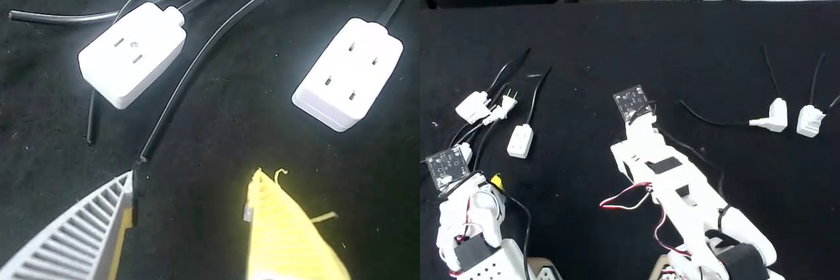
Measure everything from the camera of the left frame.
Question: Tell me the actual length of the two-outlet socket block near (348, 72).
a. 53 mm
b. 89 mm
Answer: a

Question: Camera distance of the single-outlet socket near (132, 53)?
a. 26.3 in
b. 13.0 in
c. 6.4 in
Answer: c

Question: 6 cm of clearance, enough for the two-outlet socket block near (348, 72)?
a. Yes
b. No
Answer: a

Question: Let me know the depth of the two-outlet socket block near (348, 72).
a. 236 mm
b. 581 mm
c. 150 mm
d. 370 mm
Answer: c

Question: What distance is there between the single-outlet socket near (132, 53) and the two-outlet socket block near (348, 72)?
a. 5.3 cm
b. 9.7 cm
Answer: b

